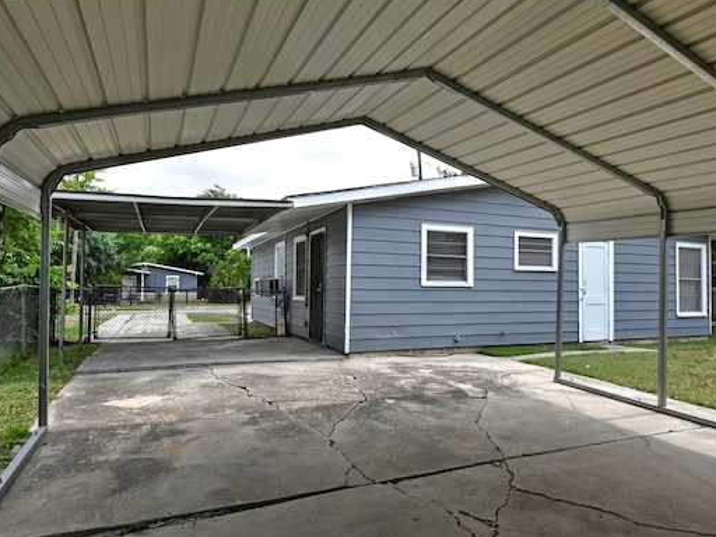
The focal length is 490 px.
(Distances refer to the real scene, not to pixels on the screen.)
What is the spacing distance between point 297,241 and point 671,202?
7758mm

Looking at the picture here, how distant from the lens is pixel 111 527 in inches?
101

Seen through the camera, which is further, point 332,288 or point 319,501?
point 332,288

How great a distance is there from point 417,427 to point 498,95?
9.46ft

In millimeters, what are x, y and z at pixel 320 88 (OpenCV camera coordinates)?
(-260, -1291, 3598)

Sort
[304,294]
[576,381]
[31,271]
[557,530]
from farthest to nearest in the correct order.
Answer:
[304,294] > [31,271] > [576,381] > [557,530]

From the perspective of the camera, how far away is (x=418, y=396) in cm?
541

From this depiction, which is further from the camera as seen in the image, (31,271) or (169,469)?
(31,271)

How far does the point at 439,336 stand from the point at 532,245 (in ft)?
8.71

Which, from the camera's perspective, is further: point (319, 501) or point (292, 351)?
point (292, 351)

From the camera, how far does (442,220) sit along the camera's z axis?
8664mm

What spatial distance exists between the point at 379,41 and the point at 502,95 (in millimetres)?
1331

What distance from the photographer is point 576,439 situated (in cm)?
391

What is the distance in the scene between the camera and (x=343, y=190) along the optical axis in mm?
7796

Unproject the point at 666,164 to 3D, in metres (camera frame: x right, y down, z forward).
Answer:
(2.74, -0.93, 4.25)

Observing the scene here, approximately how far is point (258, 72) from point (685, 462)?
400 centimetres

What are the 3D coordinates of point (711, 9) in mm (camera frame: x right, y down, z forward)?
(1838, -1349, 2485)

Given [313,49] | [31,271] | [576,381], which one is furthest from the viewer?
[31,271]

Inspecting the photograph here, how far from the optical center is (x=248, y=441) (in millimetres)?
3911

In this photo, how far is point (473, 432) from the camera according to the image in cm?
410

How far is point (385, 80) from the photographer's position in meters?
3.74

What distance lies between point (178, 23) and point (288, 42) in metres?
0.68

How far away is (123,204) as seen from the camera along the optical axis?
7668 mm
